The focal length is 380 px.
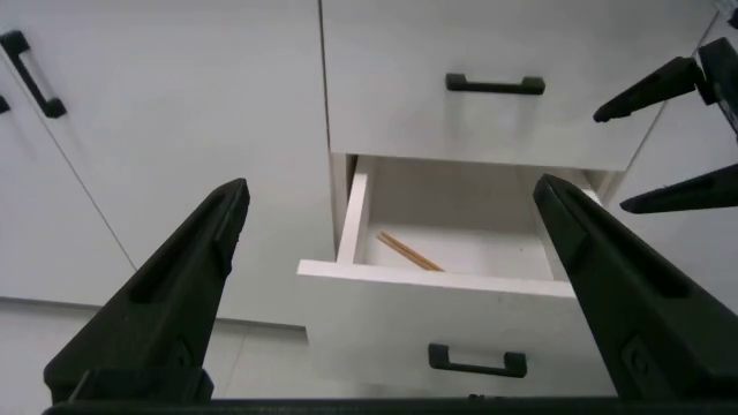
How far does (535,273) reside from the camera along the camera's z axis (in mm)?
566

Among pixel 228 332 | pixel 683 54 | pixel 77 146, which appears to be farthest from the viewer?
pixel 228 332

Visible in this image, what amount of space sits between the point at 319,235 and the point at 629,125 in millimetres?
428

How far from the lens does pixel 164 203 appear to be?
571mm

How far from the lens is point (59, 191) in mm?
578

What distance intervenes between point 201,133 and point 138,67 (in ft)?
0.319

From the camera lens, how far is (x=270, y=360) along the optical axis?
2.612 feet

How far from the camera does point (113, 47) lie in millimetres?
419

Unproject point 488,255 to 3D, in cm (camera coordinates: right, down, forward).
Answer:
(18.9, 6.2, 59.2)

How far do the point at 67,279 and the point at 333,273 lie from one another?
680mm

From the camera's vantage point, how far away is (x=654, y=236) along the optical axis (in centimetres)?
53.4

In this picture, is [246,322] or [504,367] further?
[246,322]

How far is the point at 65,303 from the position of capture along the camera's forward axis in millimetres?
878

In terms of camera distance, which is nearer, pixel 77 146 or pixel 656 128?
pixel 656 128

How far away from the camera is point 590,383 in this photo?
1.419ft

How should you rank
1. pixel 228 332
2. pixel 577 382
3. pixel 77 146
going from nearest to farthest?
pixel 577 382
pixel 77 146
pixel 228 332

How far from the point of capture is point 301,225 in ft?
1.886

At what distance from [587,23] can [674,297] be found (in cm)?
38.1

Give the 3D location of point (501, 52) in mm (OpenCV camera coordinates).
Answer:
(138, -170, 388)

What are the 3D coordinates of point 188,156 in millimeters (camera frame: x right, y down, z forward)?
(-245, -82, 508)

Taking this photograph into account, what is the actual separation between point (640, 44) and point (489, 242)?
12.97 inches

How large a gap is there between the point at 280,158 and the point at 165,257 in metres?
0.421

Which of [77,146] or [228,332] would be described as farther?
[228,332]
